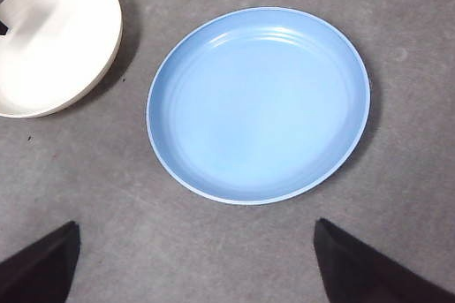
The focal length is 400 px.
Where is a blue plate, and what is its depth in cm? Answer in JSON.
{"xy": [258, 104], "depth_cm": 37.9}
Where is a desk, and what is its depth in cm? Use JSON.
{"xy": [171, 281], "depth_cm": 33.8}
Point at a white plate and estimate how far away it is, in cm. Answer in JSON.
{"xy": [45, 41], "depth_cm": 48.9}
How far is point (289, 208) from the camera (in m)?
0.337
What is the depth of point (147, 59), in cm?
44.2
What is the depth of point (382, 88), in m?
0.358
